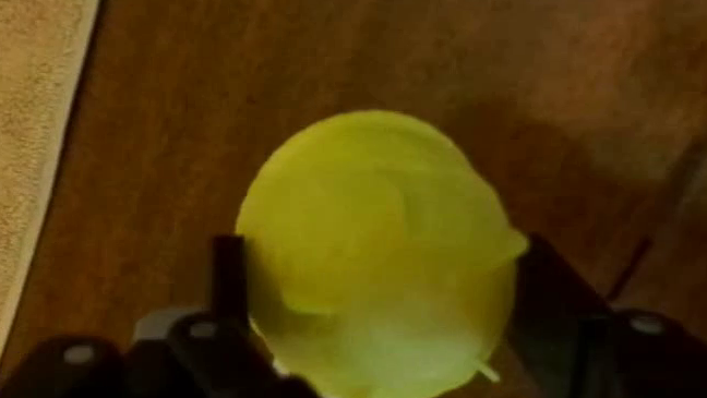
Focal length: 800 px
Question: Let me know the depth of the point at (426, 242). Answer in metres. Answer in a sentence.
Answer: Measured from the camera, the point at (426, 242) is 0.145 metres away.

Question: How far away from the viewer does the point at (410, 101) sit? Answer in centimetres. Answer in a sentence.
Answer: The point at (410, 101) has a depth from the camera of 22.4 centimetres.

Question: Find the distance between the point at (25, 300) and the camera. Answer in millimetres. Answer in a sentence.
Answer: The range from the camera to the point at (25, 300) is 304 millimetres.

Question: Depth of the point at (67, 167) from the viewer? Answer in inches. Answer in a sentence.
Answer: The distance from the camera to the point at (67, 167) is 11.2 inches.

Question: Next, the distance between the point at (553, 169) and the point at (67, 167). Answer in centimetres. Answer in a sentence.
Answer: The straight-line distance between the point at (553, 169) and the point at (67, 167) is 17.2 centimetres.

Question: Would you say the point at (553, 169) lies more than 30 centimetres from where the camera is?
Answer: No

